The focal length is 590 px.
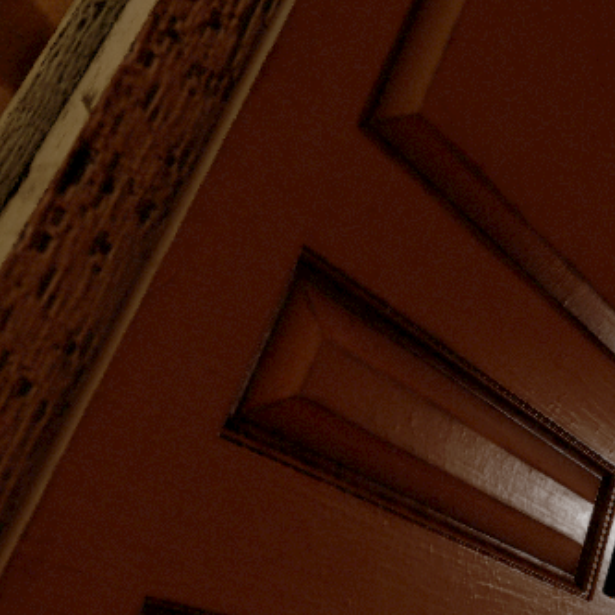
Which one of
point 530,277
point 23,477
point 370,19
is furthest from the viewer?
point 530,277

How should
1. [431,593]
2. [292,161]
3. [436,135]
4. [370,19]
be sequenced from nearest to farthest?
[292,161] → [370,19] → [436,135] → [431,593]

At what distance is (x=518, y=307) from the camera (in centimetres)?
90

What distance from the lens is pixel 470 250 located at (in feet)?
2.67

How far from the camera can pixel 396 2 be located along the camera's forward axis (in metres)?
0.67

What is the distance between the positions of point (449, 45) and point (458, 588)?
2.33ft

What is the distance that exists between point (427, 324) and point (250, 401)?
0.26m

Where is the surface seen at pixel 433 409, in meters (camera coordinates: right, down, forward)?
(0.15, 0.12, 0.80)

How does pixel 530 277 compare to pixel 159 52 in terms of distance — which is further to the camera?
pixel 530 277

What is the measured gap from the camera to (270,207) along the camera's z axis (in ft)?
1.96

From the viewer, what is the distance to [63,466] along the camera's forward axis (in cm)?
49

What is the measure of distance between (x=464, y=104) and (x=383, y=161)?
0.56 ft

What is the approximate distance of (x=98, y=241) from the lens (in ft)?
1.69

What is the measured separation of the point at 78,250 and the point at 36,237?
0.04m

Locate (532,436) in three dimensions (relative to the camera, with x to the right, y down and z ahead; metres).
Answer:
(0.33, 0.19, 1.00)

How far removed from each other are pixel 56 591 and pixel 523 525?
27.8 inches

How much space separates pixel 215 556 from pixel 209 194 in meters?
0.35

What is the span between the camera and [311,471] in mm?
690

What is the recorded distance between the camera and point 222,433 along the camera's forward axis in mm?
604

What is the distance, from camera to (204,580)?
606 mm

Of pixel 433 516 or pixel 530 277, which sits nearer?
pixel 433 516

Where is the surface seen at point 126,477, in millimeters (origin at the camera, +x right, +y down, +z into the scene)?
(-164, 149, 534)

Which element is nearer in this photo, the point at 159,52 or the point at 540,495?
the point at 159,52
